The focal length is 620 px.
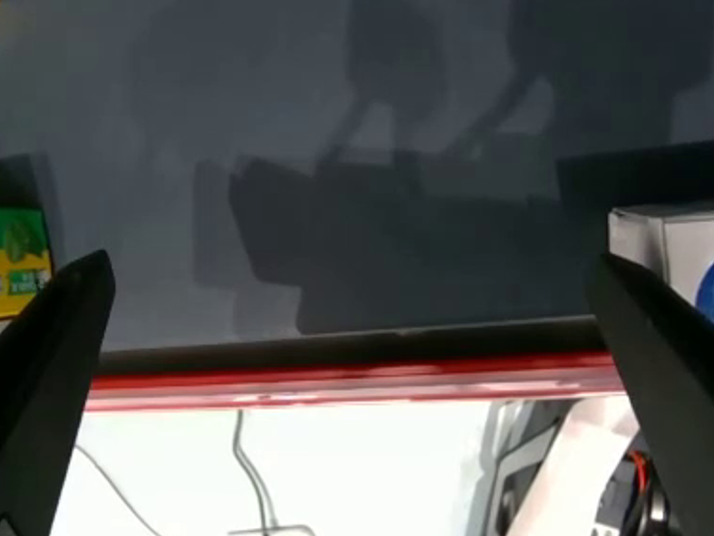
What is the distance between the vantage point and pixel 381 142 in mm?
168

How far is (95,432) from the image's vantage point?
46.27 inches

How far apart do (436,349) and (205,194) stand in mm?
80

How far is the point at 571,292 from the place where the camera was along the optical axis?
164mm

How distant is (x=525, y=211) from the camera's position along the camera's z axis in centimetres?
16.3

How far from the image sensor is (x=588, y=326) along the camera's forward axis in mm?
168

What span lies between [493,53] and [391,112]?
0.029 m

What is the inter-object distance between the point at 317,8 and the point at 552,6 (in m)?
0.059

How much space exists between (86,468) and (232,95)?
1211 millimetres

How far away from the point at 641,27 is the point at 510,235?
56mm

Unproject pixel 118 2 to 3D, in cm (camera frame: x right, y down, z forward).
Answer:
(-7.0, -7.8, 18.2)

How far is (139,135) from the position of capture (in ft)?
0.601

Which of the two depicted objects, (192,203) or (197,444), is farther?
(197,444)

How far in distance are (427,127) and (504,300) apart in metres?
0.049

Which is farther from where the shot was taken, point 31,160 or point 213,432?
point 213,432

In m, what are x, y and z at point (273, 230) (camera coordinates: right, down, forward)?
(-0.024, -0.011, 0.176)

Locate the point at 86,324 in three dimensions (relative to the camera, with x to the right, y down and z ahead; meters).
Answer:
(-0.052, 0.011, 0.116)

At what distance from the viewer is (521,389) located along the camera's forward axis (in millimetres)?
180

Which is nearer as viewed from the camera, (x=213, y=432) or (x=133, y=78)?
(x=133, y=78)

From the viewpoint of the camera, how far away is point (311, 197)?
174 mm

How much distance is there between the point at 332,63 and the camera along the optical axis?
17.0 cm
